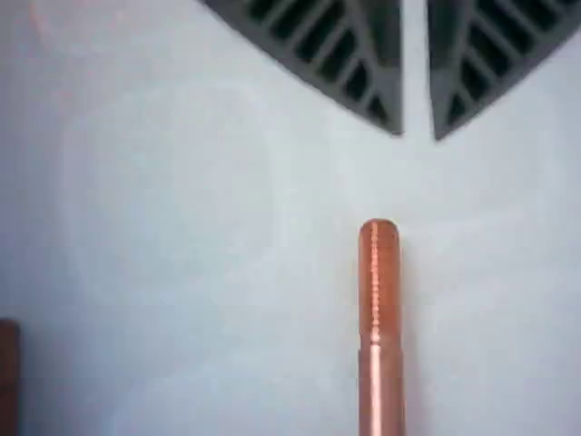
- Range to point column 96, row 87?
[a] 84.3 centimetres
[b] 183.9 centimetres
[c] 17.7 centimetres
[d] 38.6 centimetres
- c
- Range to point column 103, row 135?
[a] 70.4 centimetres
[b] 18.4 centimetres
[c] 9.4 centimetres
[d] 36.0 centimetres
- b
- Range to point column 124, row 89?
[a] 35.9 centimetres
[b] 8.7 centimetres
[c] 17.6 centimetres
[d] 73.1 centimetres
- c
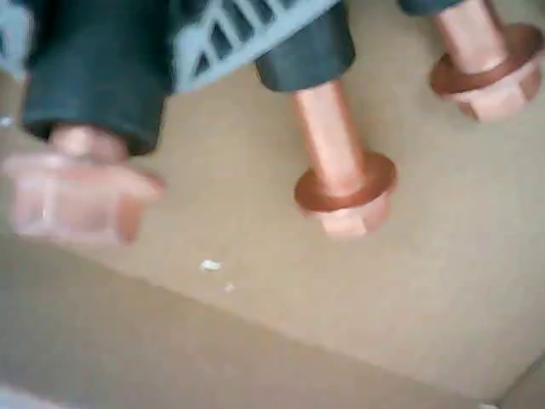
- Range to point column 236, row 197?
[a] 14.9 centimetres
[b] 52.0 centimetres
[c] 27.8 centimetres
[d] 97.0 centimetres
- a
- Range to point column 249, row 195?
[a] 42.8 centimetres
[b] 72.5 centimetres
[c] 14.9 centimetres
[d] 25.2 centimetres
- c
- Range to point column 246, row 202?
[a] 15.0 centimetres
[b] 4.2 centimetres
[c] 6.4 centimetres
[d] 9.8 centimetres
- a
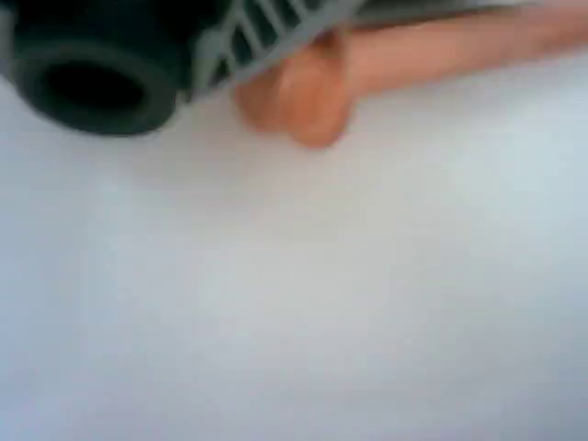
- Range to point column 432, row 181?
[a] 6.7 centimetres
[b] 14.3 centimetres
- b
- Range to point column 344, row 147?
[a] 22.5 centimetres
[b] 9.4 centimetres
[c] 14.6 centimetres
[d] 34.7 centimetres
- c
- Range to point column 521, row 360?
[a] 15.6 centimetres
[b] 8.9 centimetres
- a
